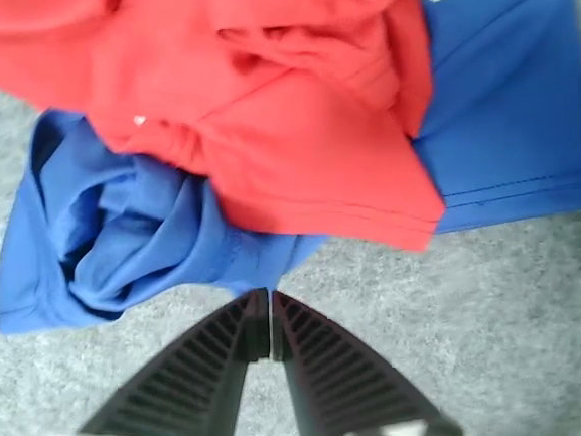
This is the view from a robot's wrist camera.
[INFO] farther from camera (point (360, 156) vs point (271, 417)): point (271, 417)
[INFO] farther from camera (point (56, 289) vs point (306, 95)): point (56, 289)
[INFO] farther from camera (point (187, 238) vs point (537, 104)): point (537, 104)
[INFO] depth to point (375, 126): 18.4 cm
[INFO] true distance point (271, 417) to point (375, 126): 17.2 cm
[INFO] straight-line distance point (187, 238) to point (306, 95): 7.0 cm
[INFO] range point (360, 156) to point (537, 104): 8.6 cm
